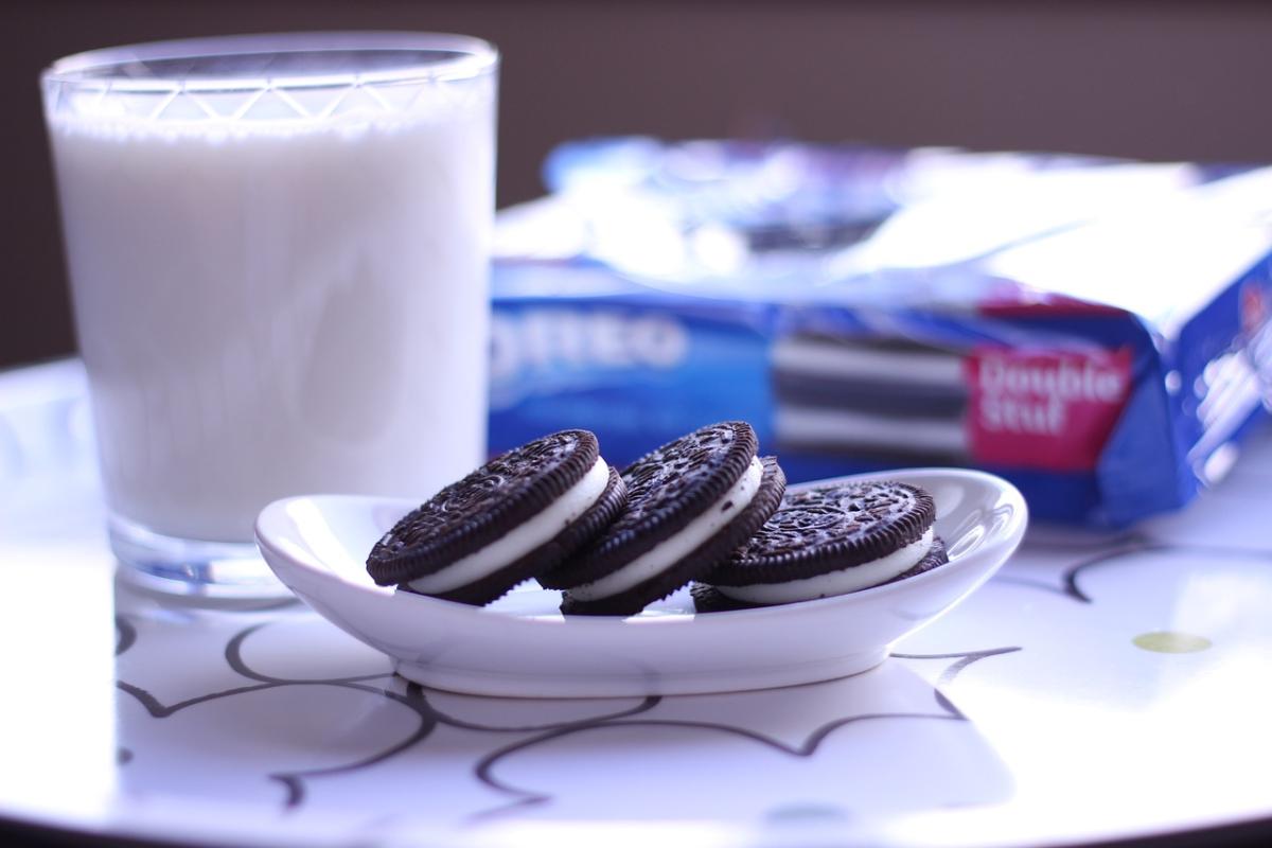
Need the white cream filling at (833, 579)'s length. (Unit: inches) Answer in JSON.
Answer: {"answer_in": 1.4}
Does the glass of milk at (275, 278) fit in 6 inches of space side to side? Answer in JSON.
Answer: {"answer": true}
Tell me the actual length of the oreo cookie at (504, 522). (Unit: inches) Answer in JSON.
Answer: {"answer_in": 1.7}
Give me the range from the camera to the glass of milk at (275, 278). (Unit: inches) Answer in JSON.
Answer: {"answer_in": 16.6}
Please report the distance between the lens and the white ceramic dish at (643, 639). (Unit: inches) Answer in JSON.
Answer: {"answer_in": 14.3}
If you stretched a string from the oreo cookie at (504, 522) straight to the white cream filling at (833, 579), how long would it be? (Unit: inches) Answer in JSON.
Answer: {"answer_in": 2.2}
